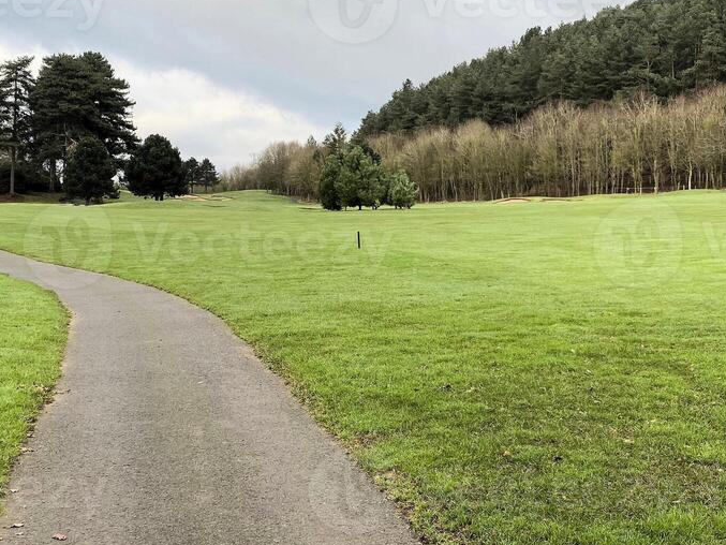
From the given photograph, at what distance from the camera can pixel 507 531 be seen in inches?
222

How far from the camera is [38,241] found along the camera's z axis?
119ft

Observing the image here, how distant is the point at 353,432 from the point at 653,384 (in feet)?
15.2

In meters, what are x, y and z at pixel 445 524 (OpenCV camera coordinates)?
(0.73, 2.24, 5.89)

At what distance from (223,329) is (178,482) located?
8.16m

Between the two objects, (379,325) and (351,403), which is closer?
(351,403)

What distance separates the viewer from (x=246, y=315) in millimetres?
16035

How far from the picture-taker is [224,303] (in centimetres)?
1797

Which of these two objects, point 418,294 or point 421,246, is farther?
point 421,246

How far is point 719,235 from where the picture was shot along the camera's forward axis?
3268 cm

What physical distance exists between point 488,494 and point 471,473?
19.2 inches

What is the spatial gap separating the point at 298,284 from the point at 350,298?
10.8 feet

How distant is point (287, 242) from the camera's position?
116 feet

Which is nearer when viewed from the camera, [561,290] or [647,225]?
[561,290]

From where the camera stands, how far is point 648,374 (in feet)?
33.7

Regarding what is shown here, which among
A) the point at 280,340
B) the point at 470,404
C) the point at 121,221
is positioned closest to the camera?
the point at 470,404

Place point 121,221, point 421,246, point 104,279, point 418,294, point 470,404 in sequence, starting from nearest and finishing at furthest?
point 470,404, point 418,294, point 104,279, point 421,246, point 121,221

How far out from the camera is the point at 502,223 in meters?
45.5

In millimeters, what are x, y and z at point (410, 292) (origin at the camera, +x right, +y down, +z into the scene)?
(1309, 581, 18792)

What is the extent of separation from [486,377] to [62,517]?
6389 mm

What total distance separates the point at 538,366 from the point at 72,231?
3841cm

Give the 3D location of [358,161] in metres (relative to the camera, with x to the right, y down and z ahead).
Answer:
(-0.58, -11.90, 71.33)

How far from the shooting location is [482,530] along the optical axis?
5.70 meters
